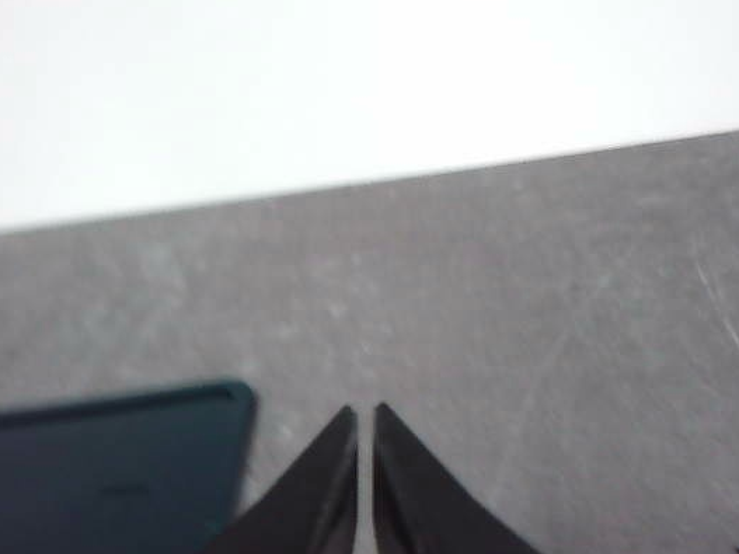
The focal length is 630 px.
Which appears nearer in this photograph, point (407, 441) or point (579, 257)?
point (407, 441)

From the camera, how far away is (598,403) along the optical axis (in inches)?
14.98

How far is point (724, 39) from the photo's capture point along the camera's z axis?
66.9 centimetres

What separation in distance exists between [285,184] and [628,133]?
1.299ft

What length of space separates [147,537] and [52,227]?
0.543 m

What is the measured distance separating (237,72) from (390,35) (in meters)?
0.167

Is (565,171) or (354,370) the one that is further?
(565,171)

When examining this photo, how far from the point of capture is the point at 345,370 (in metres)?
0.439

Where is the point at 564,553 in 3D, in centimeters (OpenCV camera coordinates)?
(9.0, 12.8, 29.7)

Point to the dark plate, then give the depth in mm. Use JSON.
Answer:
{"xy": [86, 478], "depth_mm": 375}

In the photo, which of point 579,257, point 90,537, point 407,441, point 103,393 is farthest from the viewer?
point 579,257

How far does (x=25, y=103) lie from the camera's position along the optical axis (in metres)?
0.692

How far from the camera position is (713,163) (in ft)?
2.198

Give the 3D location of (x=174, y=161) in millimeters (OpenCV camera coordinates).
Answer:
(-226, -133, 731)

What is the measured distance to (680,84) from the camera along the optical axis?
69.2 cm

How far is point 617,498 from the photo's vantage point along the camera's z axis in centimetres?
31.9

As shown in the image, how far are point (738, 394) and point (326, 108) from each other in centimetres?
49.1

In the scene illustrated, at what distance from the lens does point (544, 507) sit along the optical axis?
32.1 cm
